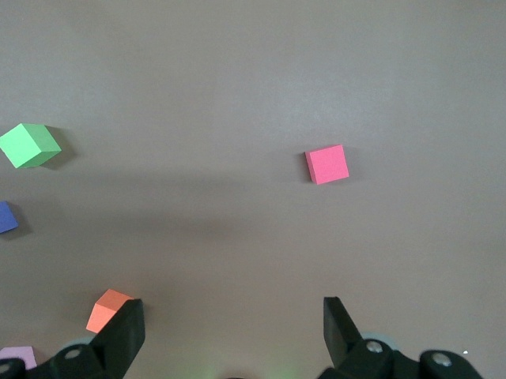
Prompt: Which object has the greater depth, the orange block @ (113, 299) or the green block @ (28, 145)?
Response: the orange block

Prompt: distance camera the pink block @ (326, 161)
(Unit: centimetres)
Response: 55.2 cm

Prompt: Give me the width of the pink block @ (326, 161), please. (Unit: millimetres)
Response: 65 mm

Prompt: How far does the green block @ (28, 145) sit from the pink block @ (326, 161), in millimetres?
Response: 533 mm

